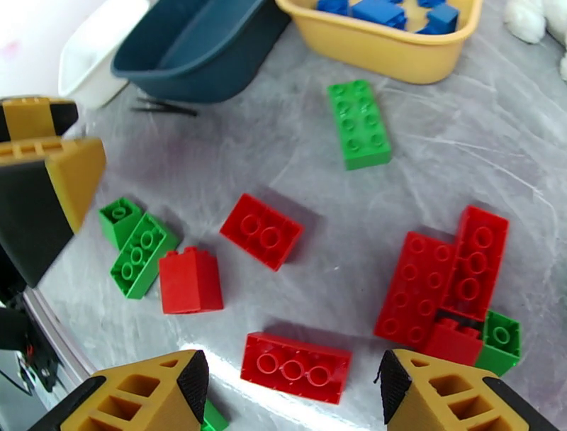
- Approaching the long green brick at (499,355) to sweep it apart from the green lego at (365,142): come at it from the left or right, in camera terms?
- left
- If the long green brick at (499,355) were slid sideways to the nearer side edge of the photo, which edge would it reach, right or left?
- right
